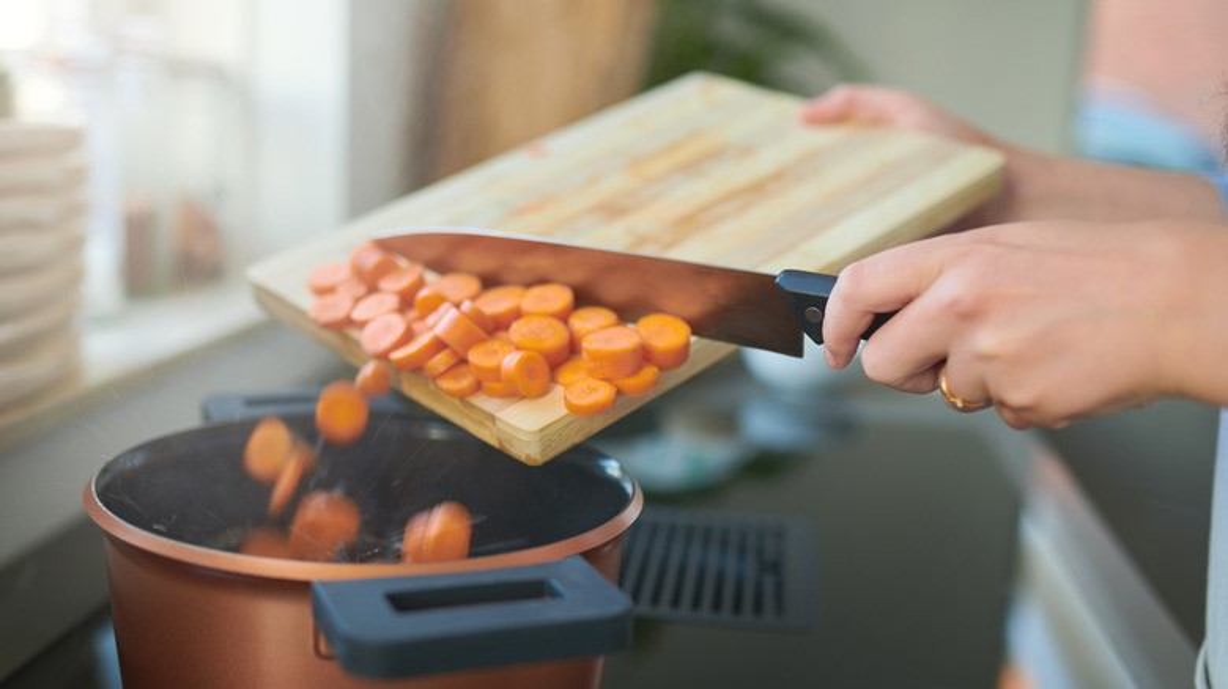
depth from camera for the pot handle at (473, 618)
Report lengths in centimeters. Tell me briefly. The pot handle at (473, 618) sits 60.8 cm from the camera.
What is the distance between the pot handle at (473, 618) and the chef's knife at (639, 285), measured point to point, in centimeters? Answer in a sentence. The direct distance between the pot handle at (473, 618) and the chef's knife at (639, 285) works out to 22.4 cm.
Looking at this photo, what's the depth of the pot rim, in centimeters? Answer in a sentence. From where the picture was taken, the pot rim is about 62.1 cm away.
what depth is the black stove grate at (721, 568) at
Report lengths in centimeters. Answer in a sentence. The picture puts the black stove grate at (721, 568) at a depth of 98.5 cm.
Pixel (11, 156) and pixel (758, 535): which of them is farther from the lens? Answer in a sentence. Of pixel (11, 156) and pixel (758, 535), the camera is farther from pixel (758, 535).
